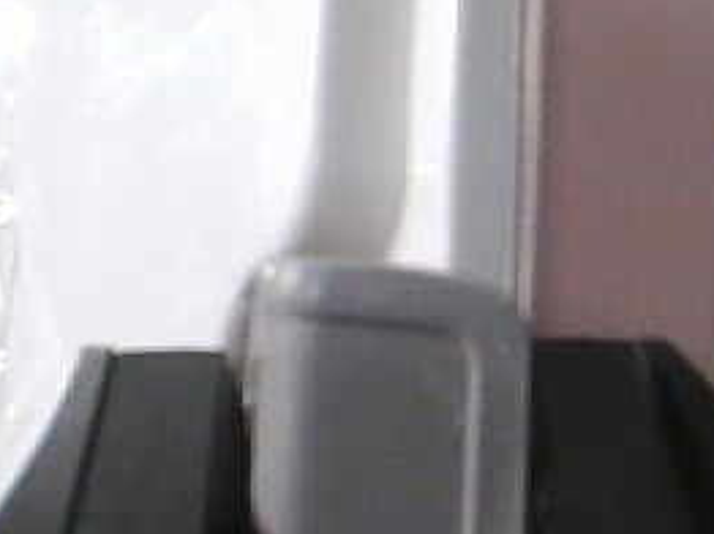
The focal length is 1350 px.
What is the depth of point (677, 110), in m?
0.137
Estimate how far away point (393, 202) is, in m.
0.125
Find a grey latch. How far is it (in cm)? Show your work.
Location: (385, 366)
Edges: (254, 516), (524, 516)
Size in pixels = 524 - 254 = 270 px
Physical size: about 1.9 cm
Distance = focal length * physical size / size in pixels = 1350 * 1.9 / 270 = 9.5 cm
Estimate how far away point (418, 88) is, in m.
0.128
